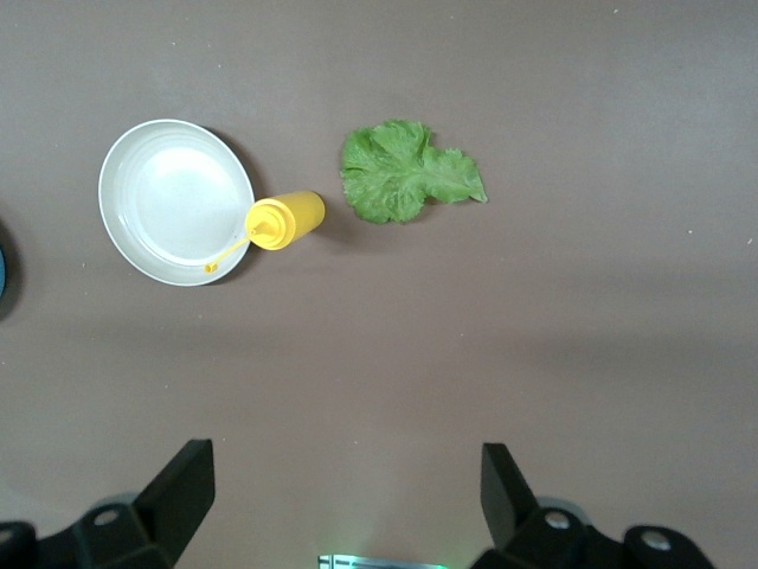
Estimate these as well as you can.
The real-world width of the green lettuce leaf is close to 14.4cm.
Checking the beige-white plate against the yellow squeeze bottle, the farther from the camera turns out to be the beige-white plate.
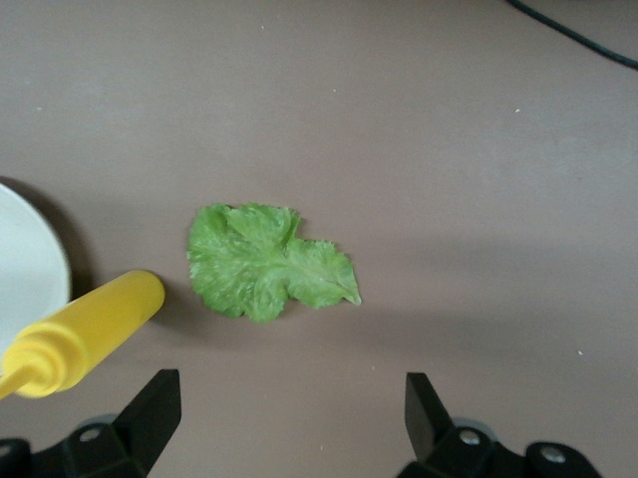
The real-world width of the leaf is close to 9.9cm.
